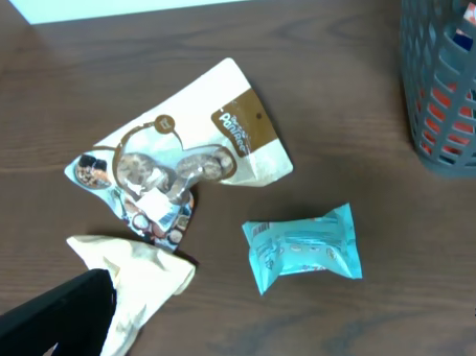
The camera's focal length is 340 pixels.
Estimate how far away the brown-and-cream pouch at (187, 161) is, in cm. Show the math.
Real size ≈ 21.3 cm
Opposite edges: (113, 212), (264, 109)
Size in the image = √((264 - 113)² + (212 - 109)²) = 183 px
Depth = focal length × real size / size in the image = 340 × 21.3 / 183 = 39.6 cm
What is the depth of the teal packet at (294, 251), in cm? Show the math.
Real size ≈ 11.5 cm
Opposite edges: (249, 260), (356, 240)
Size in the image = √((356 - 249)² + (260 - 240)²) = 109 px
Depth = focal length × real size / size in the image = 340 × 11.5 / 109 = 35.9 cm
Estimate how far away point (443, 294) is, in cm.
34.2
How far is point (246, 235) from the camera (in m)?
0.393
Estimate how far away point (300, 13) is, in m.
0.581
